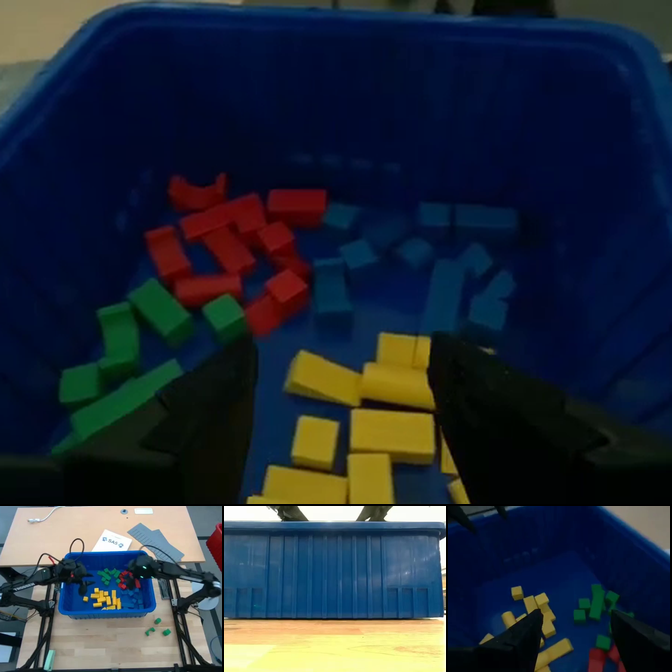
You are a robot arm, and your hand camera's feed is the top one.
The real-world width of the yellow blocks seen at (365, 444) is close to 3.2 centimetres.
The longest side of the yellow blocks seen at (365, 444) is approximately 6.0 centimetres.
